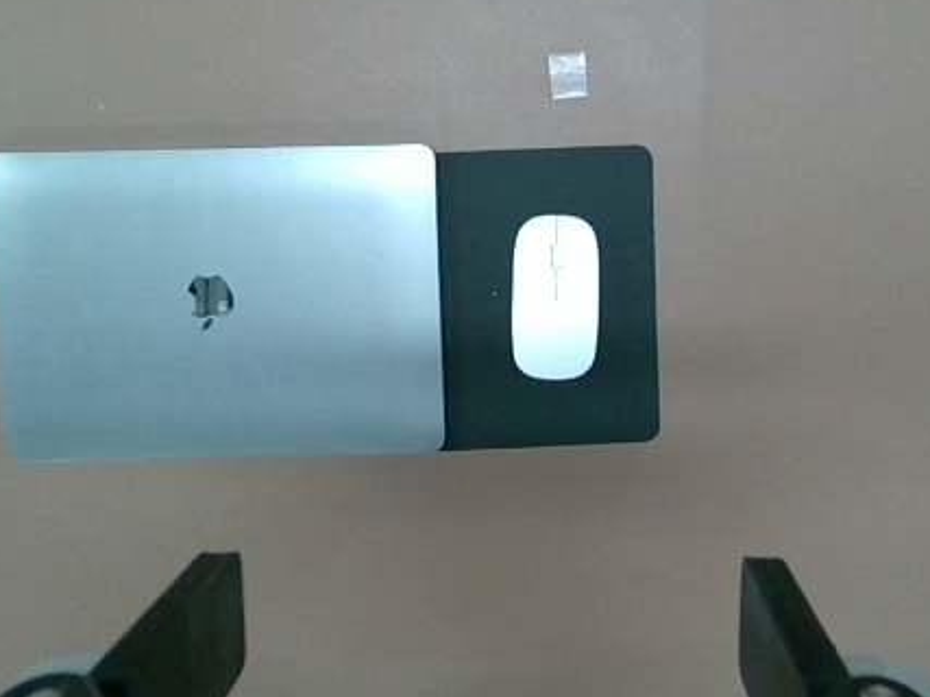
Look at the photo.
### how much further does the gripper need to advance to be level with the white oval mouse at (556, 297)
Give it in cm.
about 41.8 centimeters

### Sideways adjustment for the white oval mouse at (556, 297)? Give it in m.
0.016 meters right

